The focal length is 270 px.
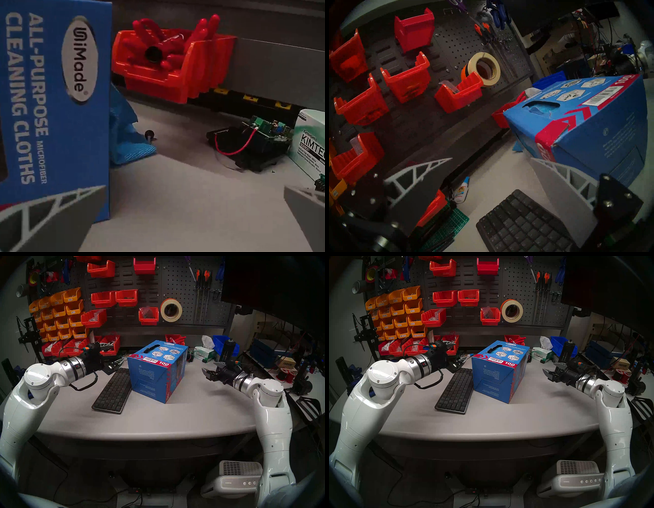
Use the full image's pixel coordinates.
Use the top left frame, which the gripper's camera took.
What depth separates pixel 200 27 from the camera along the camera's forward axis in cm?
30.3

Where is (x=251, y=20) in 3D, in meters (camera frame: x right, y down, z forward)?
(0.137, -0.166, 0.396)

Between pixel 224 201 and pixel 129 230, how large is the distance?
0.340 feet

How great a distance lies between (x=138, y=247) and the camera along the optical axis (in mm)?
215

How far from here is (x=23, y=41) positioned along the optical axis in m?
0.163

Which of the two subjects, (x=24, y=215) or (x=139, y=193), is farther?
(x=139, y=193)

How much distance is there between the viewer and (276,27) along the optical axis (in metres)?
0.378

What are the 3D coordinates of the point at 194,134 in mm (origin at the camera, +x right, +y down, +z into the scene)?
(51, 14, 432)

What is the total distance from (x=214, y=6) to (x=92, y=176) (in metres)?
0.343

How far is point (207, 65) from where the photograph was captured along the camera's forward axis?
325mm

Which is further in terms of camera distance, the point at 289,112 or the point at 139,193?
the point at 289,112

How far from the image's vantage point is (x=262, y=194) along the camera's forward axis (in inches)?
11.28

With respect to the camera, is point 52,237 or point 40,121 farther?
point 40,121

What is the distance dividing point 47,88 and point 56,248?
0.410 ft

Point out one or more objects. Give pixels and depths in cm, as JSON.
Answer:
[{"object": "shop towel", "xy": [127, 140], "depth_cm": 38.7}]

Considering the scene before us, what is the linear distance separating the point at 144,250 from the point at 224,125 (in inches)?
12.22

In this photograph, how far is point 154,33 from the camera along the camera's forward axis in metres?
0.333

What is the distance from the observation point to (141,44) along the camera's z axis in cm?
32.7
